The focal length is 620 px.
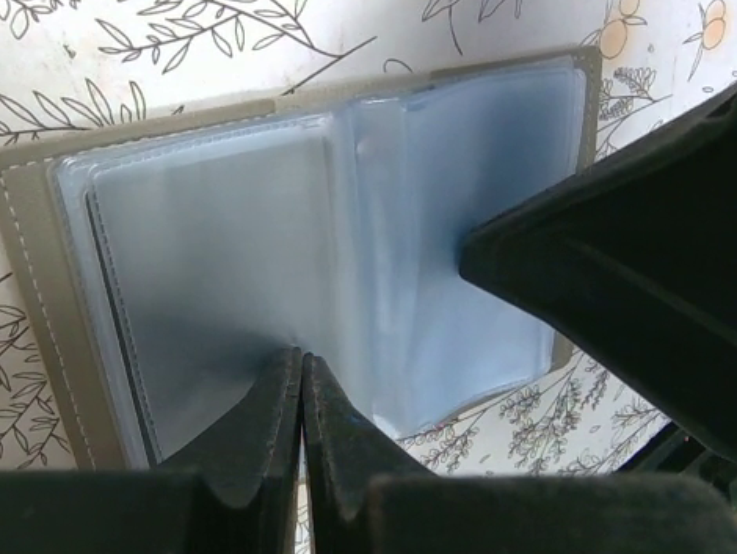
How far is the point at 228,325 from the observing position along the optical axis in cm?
14.3

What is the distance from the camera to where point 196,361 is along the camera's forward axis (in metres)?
0.142

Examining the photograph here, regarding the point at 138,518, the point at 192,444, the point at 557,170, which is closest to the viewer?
the point at 138,518

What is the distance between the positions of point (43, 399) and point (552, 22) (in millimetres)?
159

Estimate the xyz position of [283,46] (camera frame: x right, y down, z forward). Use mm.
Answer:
(-19, -50, 132)

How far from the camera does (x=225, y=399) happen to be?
0.150 metres

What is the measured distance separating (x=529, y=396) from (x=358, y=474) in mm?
156

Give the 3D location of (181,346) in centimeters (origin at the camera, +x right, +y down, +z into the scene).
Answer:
(-4.3, 1.6, 13.8)

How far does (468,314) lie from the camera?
0.609 feet

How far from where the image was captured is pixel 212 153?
5.10 inches

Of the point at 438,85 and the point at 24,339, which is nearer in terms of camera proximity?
the point at 24,339

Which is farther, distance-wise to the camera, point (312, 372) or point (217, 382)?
point (217, 382)

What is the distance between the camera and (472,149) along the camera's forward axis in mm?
166

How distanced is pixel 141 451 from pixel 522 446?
0.141 m

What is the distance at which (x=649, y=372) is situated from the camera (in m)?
0.133

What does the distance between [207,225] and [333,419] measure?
0.057 meters

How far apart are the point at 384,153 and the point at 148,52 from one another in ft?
0.197

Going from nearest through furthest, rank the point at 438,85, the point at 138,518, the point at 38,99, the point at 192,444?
the point at 138,518 < the point at 192,444 < the point at 38,99 < the point at 438,85

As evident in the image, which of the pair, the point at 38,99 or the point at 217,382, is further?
the point at 217,382

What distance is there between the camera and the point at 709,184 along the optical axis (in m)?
0.110

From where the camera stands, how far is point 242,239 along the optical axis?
13.8cm

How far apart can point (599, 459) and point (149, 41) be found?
0.764ft

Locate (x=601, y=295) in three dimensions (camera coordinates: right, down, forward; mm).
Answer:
(50, 4, 138)
